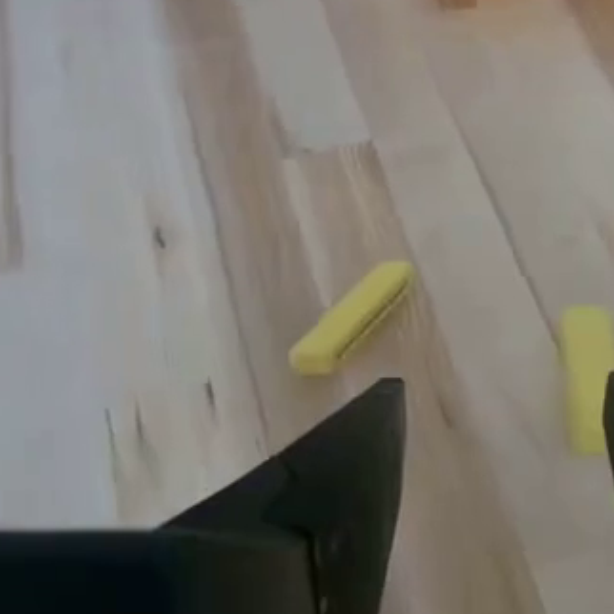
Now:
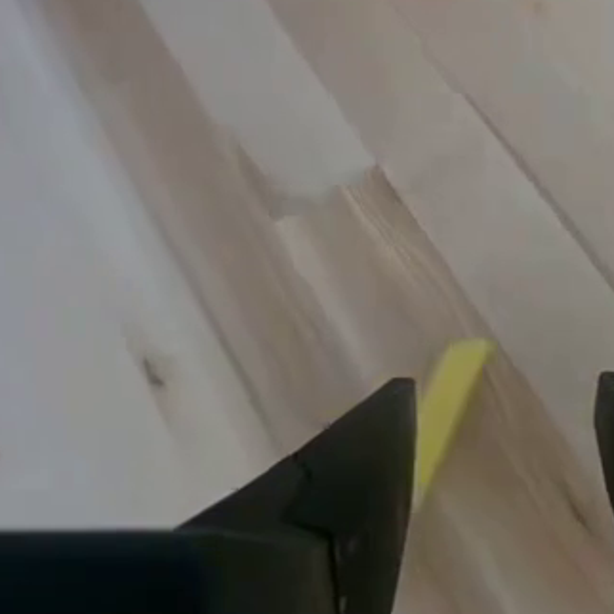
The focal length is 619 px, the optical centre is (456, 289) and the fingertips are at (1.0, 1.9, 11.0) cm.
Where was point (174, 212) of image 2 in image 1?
[211, 135]
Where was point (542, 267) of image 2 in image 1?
[471, 239]
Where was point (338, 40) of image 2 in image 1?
[370, 53]
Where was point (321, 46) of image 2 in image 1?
[356, 54]
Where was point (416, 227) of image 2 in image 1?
[385, 188]
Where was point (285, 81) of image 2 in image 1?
[321, 69]
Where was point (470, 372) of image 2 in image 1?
[393, 287]
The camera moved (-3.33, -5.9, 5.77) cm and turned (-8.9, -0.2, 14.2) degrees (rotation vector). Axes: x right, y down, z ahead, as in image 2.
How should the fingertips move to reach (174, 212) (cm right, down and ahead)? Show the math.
Same point in image 1: (211, 135)
Lens distortion: small
With the camera's turn undone = (211, 135) rotated by (8.9, 0.2, -14.2) degrees = (159, 98)
Shift in y = 98 - 212 = -114 px
Pixels from centre = 98 - 289 = -191 px
Depth = (focal length * move down - pixels from centre * move ahead) / shift = (619 * (-5.9) - (-191) * 5.77) / (-114) = (-3652.1 - (-1102.07)) / (-114) = -2550.03 / (-114) = 22.4 cm
Right of the camera = (x - centre x) * depth / focal length = (174 - 456) * 22.4 / 619 = -10.2 cm
Down from the camera = (y - centre y) * depth / focal length = (212 - 289) * 22.4 / 619 = -2.8 cm
Offset = (right, down, depth) - fingertips = (-10.2, -2.8, 22.4) - (1.0, 1.9, 11.0) = (-11.2, -4.7, 11.4) cm
Is that point where the fingertips would close? no
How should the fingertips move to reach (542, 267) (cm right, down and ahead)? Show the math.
Same point in image 1: (471, 239)
Lens distortion: small
With the camera's turn undone = (471, 239) rotated by (8.9, 0.2, -14.2) degrees = (448, 139)
Shift in y = 139 - 267 = -128 px
Pixels from centre = 139 - 289 = -150 px
Depth = (focal length * move down - pixels from centre * move ahead) / shift = (619 * (-5.9) - (-150) * 5.77) / (-128) = (-3652.1 - (-865.5)) / (-128) = -2786.6 / (-128) = 21.8 cm
Right of the camera = (x - centre x) * depth / focal length = (542 - 456) * 21.8 / 619 = 3.0 cm
Down from the camera = (y - centre y) * depth / focal length = (267 - 289) * 21.8 / 619 = -0.8 cm
Offset = (right, down, depth) - fingertips = (3.0, -0.8, 21.8) - (1.0, 1.9, 11.0) = (2.0, -2.7, 10.8) cm
Is that point where the fingertips would close? no
